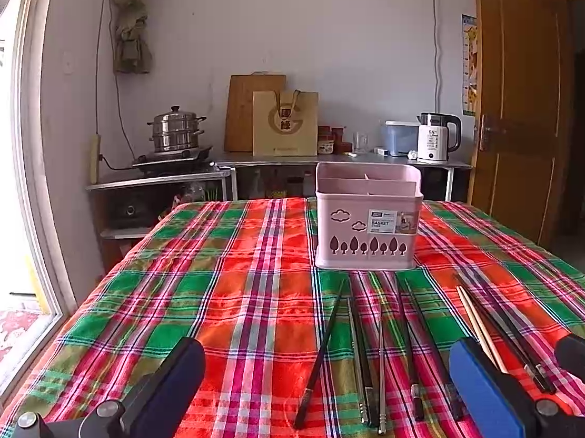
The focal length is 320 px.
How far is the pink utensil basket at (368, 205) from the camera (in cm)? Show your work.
Actual size ≈ 13.9 cm
Edges: (317, 216), (418, 217)
Size in pixels = sqrt((418 - 317)^2 + (217 - 216)^2) = 101 px
Distance from the camera = focal length * actual size / size in pixels = 320 * 13.9 / 101 = 44.0 cm
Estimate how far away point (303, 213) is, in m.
0.69
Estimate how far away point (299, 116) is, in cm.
143.6
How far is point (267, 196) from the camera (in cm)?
167.5
